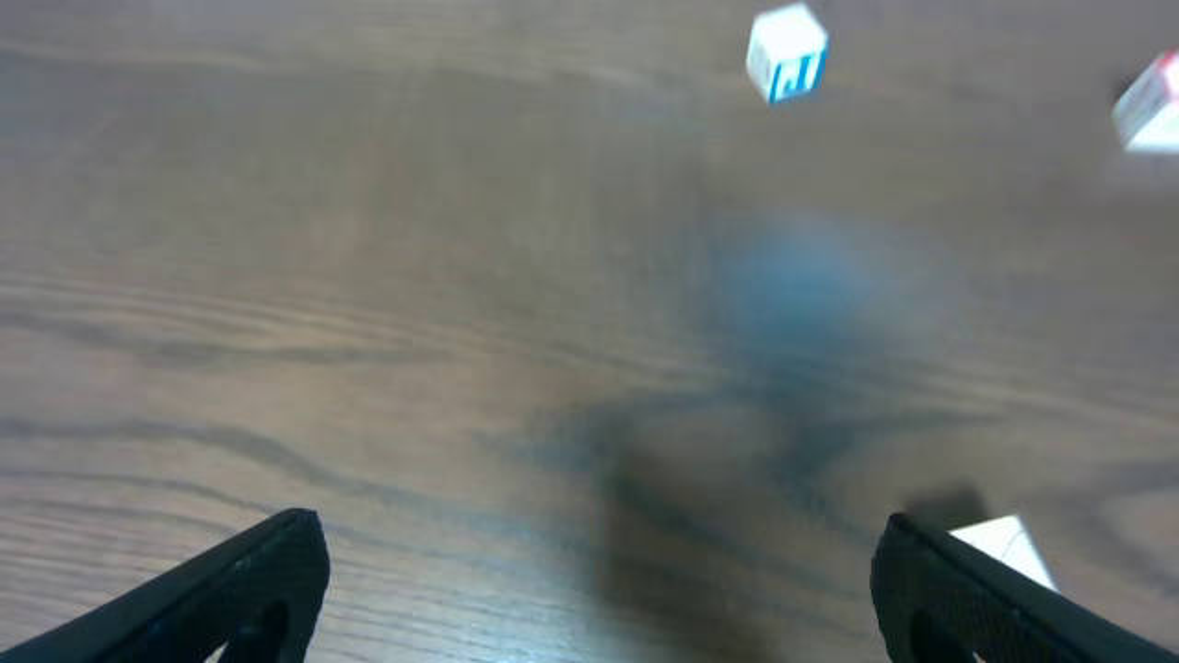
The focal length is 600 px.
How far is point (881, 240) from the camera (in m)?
0.29
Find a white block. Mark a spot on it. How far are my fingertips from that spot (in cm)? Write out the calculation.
Where the fingertips would meet: at (588, 543), depth ~ 9.5 cm
White block: at (787, 39), depth ~ 31.1 cm
Forward = object depth - fingertip depth = 31.1 - 9.5 = 21.6 cm
Right of the fingertips ~ 10.2 cm
Down from the fingertips ~ -18.7 cm
Straight-line distance = sqrt(forward**2 + right**2 + down**2) = sqrt(21.6**2 + 10.2**2 + (-18.7)**2) = 30.3 cm
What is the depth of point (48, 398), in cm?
29.1
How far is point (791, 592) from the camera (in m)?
0.23
